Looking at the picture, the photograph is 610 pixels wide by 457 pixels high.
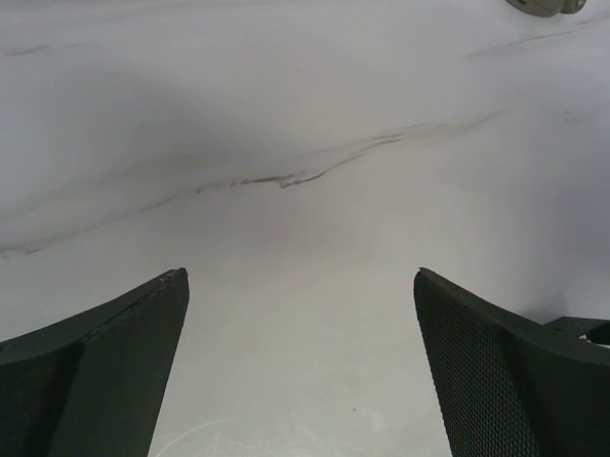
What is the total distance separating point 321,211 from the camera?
24.4 centimetres

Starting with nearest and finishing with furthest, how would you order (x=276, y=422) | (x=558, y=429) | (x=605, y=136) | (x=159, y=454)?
1. (x=558, y=429)
2. (x=159, y=454)
3. (x=276, y=422)
4. (x=605, y=136)

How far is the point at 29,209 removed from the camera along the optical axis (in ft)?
0.63

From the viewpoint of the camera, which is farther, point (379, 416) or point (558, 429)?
point (379, 416)

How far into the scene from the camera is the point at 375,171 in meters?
0.26

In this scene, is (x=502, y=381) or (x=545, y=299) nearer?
(x=502, y=381)

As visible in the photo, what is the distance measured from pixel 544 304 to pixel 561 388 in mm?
279

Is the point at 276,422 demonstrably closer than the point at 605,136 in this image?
Yes

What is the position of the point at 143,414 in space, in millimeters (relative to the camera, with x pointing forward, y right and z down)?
(112, -46, 52)

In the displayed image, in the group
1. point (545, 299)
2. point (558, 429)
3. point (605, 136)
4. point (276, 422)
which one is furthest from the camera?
point (605, 136)

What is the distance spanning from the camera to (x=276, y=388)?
0.730ft

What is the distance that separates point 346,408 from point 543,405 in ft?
0.61

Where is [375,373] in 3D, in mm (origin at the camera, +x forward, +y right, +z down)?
(245, 43, 88)

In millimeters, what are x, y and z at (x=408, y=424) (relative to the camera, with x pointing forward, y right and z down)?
(249, 64, 122)

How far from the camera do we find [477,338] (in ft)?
0.31

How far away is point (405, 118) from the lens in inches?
10.80

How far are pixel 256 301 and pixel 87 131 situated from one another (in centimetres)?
12.6

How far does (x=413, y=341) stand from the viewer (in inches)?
10.12

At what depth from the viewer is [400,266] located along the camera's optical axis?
260 millimetres

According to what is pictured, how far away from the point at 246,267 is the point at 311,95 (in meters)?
0.11

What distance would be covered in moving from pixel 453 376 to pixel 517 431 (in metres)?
0.03

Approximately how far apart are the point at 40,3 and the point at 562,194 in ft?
1.23

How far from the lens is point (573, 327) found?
0.28 metres
